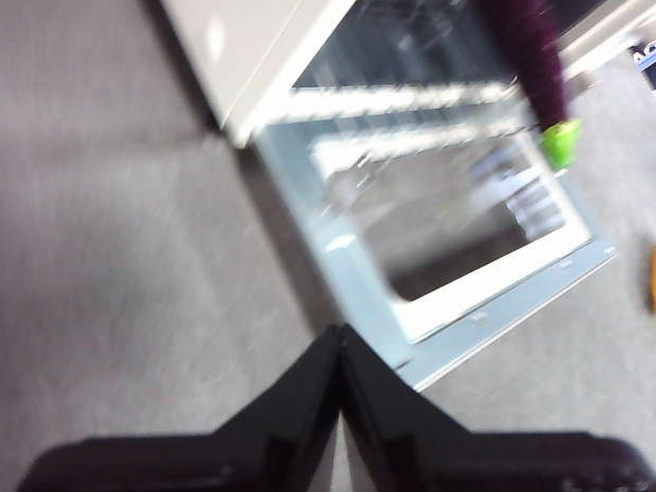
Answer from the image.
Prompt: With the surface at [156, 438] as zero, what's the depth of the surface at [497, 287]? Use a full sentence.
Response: With the surface at [156, 438] set to zero depth, the surface at [497, 287] sits at 0.250 m.

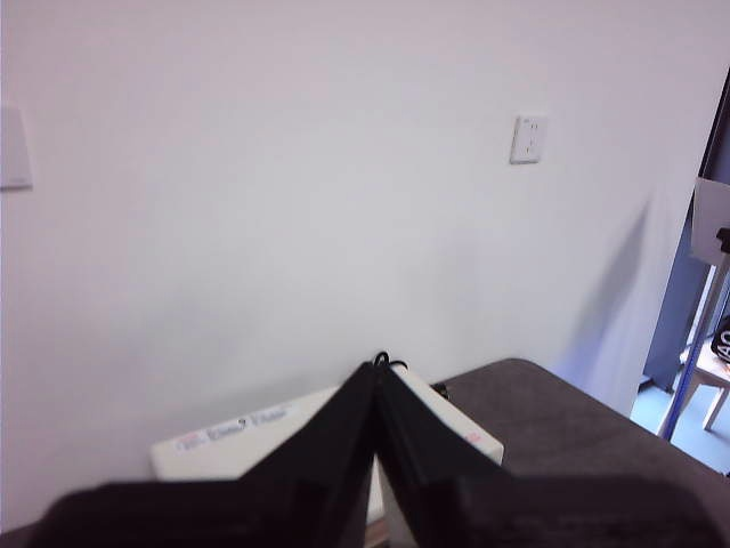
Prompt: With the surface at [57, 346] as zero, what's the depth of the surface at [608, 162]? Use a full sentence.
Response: With the surface at [57, 346] set to zero depth, the surface at [608, 162] sits at 0.564 m.

